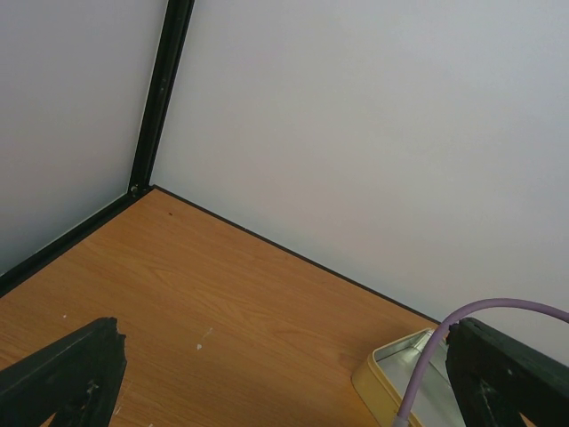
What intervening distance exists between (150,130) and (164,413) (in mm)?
486

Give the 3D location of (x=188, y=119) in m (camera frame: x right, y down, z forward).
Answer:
(-0.174, -0.178, 0.653)

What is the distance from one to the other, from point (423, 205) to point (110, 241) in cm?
53.3

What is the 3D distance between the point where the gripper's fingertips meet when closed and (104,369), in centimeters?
4.6

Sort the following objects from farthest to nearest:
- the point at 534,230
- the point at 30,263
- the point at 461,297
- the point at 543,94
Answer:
the point at 461,297, the point at 534,230, the point at 543,94, the point at 30,263

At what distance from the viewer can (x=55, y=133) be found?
0.45m

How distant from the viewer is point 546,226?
23.92 inches

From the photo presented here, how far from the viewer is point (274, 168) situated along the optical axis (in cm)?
66.0

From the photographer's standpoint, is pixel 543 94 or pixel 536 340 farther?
pixel 536 340

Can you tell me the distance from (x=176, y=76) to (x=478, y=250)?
2.113 feet

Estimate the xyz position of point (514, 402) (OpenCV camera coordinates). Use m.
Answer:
(0.047, 0.038, 0.070)

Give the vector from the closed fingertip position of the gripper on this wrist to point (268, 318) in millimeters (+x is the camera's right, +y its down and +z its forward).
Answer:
(-21, 123, 434)

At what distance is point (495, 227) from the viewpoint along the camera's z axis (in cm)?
62.6

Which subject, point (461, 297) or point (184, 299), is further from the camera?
point (461, 297)

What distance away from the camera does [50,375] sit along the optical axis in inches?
2.61

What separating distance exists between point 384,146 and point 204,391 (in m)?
0.47

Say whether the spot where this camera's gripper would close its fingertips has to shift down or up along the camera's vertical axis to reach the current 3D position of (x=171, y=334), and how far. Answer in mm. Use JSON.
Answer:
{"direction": "down", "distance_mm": 116}

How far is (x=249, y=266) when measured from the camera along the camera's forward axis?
2.002 feet

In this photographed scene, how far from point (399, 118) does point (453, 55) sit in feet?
0.39

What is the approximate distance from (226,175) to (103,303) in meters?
0.34

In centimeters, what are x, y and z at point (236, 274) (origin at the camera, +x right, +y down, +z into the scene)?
(-7.4, 10.0, 58.0)

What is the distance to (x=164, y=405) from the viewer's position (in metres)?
0.36

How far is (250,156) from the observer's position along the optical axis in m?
0.66

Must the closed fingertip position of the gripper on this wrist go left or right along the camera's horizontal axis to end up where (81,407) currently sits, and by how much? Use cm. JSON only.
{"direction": "left", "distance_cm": 4.8}

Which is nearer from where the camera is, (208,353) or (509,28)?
(208,353)

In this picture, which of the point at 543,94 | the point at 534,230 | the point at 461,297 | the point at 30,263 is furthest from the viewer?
the point at 461,297

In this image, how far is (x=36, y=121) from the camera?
408mm
